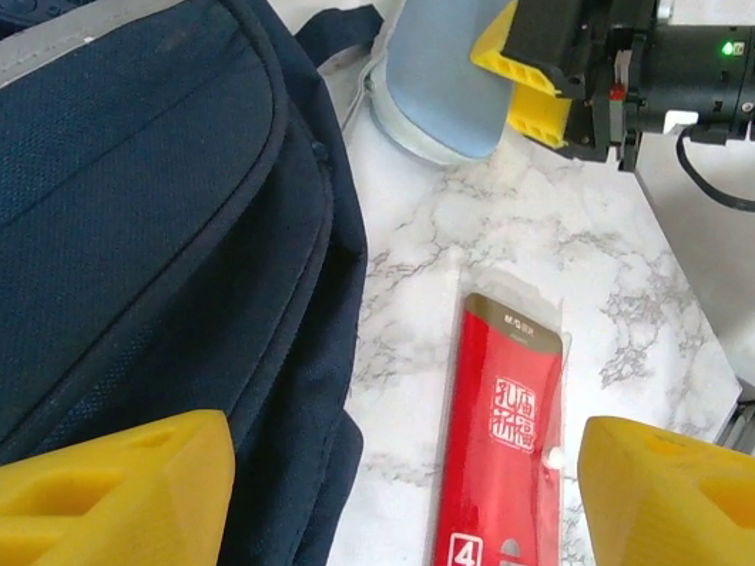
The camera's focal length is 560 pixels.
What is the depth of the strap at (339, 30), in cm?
29.3
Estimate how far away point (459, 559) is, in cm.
25.7
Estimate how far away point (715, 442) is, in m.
0.443
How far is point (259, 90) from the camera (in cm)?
15.1
